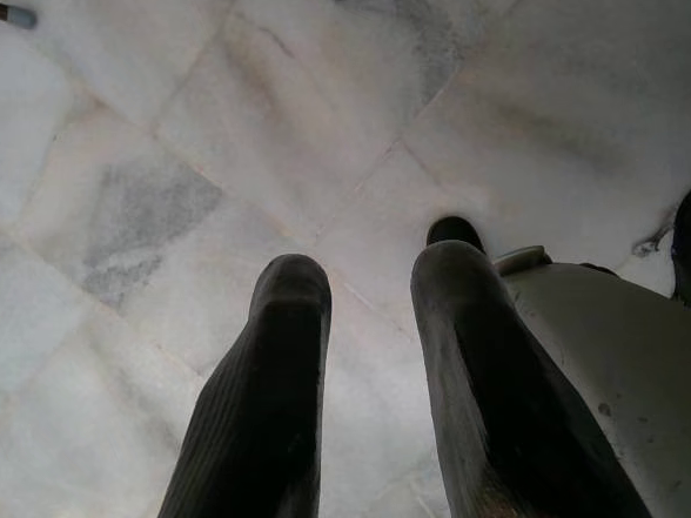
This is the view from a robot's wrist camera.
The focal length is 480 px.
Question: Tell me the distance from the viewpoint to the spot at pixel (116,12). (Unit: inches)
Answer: I'd estimate 24.9in.

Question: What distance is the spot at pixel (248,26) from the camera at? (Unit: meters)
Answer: It's 0.617m away.

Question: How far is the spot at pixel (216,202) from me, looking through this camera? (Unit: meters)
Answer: I'd say 0.660m.

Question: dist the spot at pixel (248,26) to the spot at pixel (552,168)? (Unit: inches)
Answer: Around 16.9in.

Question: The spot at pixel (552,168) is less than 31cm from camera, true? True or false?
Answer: False

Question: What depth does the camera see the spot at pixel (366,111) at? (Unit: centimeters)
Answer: Its depth is about 61.8cm.

